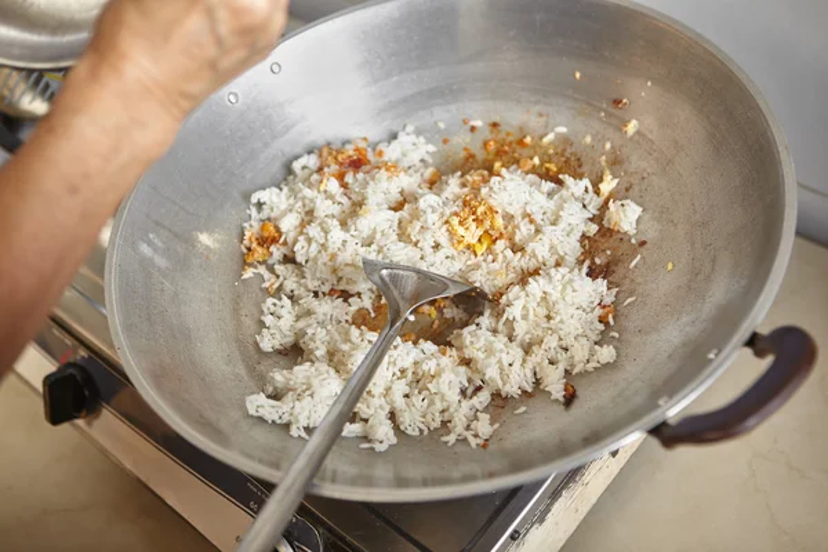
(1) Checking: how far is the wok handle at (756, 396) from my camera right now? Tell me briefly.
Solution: The camera is separated from the wok handle at (756, 396) by 620mm.
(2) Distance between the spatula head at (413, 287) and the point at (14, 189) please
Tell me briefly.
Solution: The point at (14, 189) lies at a distance from the spatula head at (413, 287) of about 312mm.
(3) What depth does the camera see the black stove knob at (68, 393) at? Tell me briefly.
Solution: Relative to the camera, the black stove knob at (68, 393) sits at a depth of 827mm.
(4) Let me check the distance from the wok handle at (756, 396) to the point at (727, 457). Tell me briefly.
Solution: Measured point to point, the wok handle at (756, 396) and the point at (727, 457) are 202mm apart.
